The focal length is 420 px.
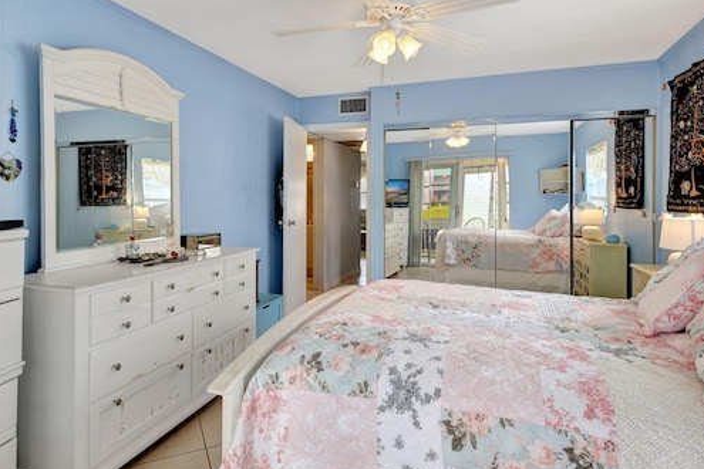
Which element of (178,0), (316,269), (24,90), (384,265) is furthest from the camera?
(316,269)

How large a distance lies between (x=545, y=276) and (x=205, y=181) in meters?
3.34

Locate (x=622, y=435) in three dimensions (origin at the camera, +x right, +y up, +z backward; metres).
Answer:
(0.71, -0.52, -1.16)

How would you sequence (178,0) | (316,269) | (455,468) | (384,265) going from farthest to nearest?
(316,269)
(384,265)
(178,0)
(455,468)

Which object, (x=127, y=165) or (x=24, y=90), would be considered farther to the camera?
(x=127, y=165)

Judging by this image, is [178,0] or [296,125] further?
[296,125]

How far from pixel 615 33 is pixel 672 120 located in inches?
36.2

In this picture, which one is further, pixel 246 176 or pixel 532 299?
pixel 246 176

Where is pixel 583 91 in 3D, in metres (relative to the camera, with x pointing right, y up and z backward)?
(2.16, 1.34, -3.91)

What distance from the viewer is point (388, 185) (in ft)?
14.9

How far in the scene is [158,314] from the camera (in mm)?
2130

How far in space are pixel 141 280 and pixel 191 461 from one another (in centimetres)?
93

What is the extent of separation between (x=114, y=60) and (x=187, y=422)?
84.0 inches

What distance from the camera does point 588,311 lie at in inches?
80.0

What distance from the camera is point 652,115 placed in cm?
382

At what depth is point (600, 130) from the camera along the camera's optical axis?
3980mm

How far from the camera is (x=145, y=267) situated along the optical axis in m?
2.23

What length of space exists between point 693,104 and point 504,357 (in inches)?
112

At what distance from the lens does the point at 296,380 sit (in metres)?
1.40

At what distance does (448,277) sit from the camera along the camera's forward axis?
15.0 ft

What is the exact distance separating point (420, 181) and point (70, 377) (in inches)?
142

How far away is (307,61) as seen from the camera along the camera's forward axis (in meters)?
3.53

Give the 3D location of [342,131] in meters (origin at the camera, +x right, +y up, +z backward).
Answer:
(-0.13, 1.26, -5.03)
